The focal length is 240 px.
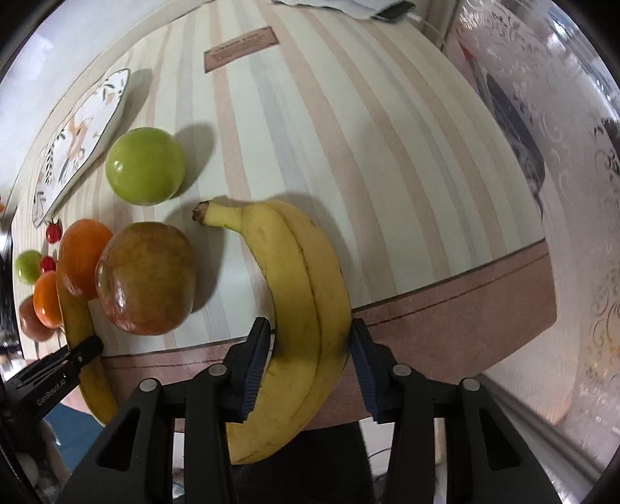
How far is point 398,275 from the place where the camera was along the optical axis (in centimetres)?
12.1

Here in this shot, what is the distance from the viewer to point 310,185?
0.130m

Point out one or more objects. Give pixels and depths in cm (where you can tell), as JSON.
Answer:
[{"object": "red-brown apple", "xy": [147, 279], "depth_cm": 9.3}, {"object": "brown label", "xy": [240, 48]}, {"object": "patterned curtain", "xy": [573, 232]}, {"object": "green apple", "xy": [145, 166], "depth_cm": 10.0}]

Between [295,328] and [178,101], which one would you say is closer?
[295,328]

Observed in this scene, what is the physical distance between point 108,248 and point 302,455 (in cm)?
17.2

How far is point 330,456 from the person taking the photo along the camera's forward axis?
123 millimetres

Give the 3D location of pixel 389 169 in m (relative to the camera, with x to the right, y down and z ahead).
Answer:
(0.046, -0.053, 0.123)

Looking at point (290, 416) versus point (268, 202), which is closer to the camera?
point (290, 416)

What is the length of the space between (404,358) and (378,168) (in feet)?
0.352

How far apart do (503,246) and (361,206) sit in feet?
0.309

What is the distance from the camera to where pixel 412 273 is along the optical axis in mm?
120

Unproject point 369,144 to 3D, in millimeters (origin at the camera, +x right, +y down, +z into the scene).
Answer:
(36, -70, 126)

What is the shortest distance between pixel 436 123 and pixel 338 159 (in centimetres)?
7.4

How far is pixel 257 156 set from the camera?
5.34 inches

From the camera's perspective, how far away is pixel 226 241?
0.446ft

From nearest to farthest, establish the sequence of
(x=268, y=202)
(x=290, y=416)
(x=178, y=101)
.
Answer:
(x=290, y=416)
(x=268, y=202)
(x=178, y=101)

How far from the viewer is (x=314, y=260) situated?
0.102 m

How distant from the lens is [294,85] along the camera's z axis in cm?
13.5
